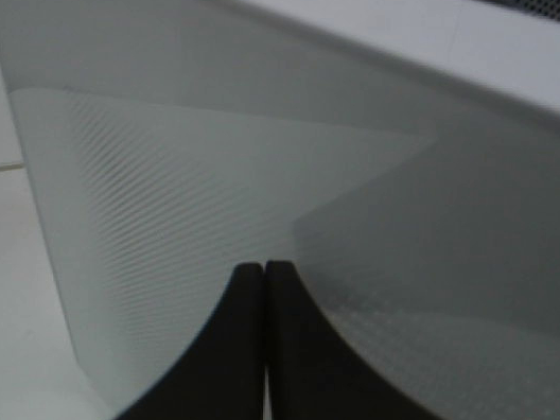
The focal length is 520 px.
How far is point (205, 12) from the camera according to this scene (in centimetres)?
10.9

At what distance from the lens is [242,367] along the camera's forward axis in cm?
7.9

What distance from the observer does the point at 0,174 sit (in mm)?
466

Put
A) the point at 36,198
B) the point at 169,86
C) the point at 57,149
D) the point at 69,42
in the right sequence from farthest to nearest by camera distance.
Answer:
the point at 36,198, the point at 57,149, the point at 69,42, the point at 169,86

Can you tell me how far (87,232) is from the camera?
0.209 metres

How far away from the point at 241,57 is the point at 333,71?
2.3 cm

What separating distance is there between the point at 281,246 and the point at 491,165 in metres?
0.058

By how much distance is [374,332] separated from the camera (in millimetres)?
123

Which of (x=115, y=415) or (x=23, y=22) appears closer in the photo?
(x=23, y=22)

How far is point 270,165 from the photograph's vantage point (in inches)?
4.69

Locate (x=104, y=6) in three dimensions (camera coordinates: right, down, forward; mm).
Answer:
(-45, -52, 130)

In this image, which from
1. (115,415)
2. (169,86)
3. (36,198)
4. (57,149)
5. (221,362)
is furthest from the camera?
(115,415)

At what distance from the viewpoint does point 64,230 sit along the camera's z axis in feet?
0.736

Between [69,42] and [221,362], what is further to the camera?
[69,42]

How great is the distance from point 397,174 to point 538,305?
0.106ft

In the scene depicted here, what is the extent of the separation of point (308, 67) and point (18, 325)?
12.56 inches

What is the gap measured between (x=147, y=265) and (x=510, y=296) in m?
0.126

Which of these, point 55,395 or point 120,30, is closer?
point 120,30

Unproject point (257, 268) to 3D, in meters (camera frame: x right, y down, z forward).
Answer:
(-0.005, 0.013, 0.115)

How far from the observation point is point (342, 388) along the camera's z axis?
73 mm

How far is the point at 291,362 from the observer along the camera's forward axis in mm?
80

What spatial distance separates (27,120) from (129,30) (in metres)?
0.089

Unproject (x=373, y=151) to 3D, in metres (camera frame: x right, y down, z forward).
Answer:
(0.018, -0.011, 0.099)
